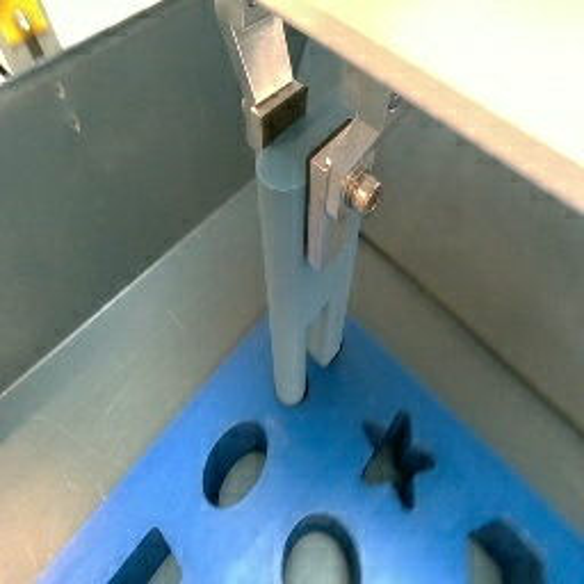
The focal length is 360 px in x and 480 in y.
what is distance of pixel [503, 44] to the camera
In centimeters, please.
6.5 cm
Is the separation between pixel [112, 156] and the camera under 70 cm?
yes
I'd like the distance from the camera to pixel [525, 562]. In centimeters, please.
19.9 cm
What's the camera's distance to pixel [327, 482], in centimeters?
21.0 cm
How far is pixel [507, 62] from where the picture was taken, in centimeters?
6.4 cm
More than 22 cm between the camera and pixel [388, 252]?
yes
